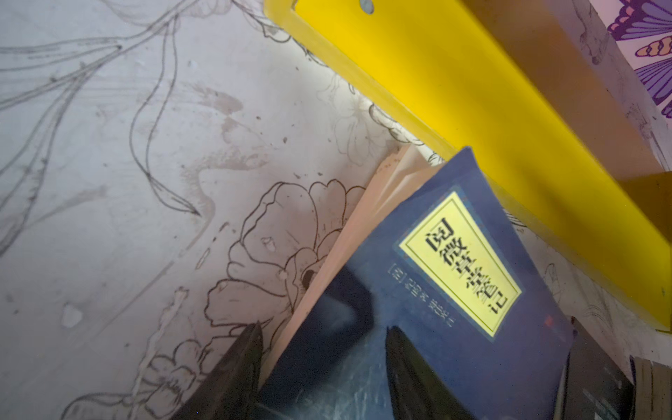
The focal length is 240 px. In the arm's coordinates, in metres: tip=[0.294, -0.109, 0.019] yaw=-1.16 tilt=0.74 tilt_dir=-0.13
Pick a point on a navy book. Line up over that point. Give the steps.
Navy book: at (442, 276)
Spot straight below the gripper: (320, 341)
Gap right in the picture ~ 0.063 m
Gap up in the picture ~ 0.020 m
Picture right, in the arm's axes = (cos(yaw), sin(yaw)) = (cos(-1.16), sin(-1.16)) = (0.399, -0.917)
Picture up, in the arm's axes = (-sin(yaw), cos(yaw)) = (0.917, 0.399)
Move = gap right * picture right + gap up * picture up = 0.063 * (0.399, -0.917) + 0.020 * (0.917, 0.399) = (0.043, -0.050) m
Target = tip + move = (0.294, -0.109) + (0.043, -0.050) = (0.337, -0.159) m
Distance to move = sqrt(0.043**2 + (-0.050)**2) = 0.066 m
Lined up before moving (within 0.02 m)? 0.066 >= 0.02, so no
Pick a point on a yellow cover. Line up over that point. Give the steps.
Yellow cover: at (416, 53)
Spot straight below the gripper: (320, 341)
Gap right in the picture ~ 0.065 m
Gap up in the picture ~ 0.141 m
Picture right, in the arm's axes = (cos(yaw), sin(yaw)) = (cos(-1.16), sin(-1.16)) = (0.399, -0.917)
Picture up, in the arm's axes = (-sin(yaw), cos(yaw)) = (0.917, 0.399)
Move = gap right * picture right + gap up * picture up = 0.065 * (0.399, -0.917) + 0.141 * (0.917, 0.399) = (0.155, -0.003) m
Target = tip + move = (0.294, -0.109) + (0.155, -0.003) = (0.449, -0.112) m
Distance to move = sqrt(0.155**2 + (-0.003)**2) = 0.155 m
Lined up before moving (within 0.02 m)? 0.155 >= 0.02, so no
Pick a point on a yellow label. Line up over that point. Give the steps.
Yellow label: at (446, 244)
Spot straight below the gripper: (320, 341)
Gap right in the picture ~ 0.062 m
Gap up in the picture ~ 0.035 m
Picture right, in the arm's axes = (cos(yaw), sin(yaw)) = (cos(-1.16), sin(-1.16)) = (0.399, -0.917)
Picture up, in the arm's axes = (-sin(yaw), cos(yaw)) = (0.917, 0.399)
Move = gap right * picture right + gap up * picture up = 0.062 * (0.399, -0.917) + 0.035 * (0.917, 0.399) = (0.057, -0.043) m
Target = tip + move = (0.294, -0.109) + (0.057, -0.043) = (0.351, -0.152) m
Distance to move = sqrt(0.057**2 + (-0.043)**2) = 0.071 m
Lined up before moving (within 0.02 m)? 0.071 >= 0.02, so no
